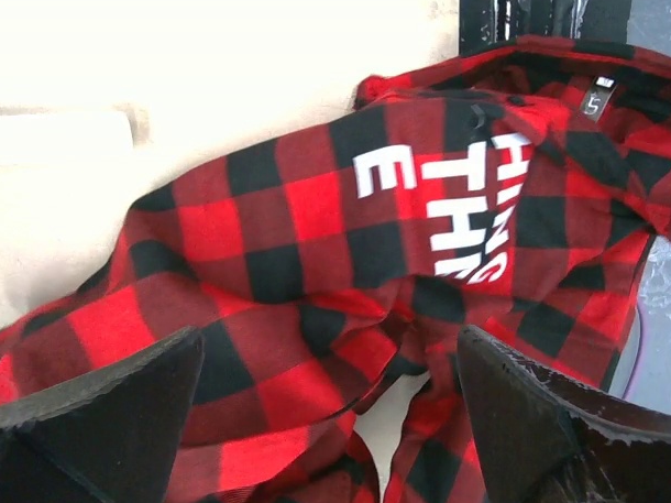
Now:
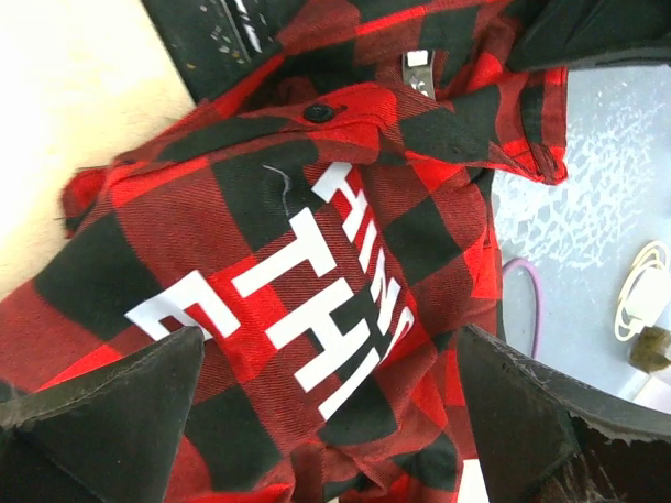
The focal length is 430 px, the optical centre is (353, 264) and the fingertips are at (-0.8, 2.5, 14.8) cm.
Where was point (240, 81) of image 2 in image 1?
[483, 52]
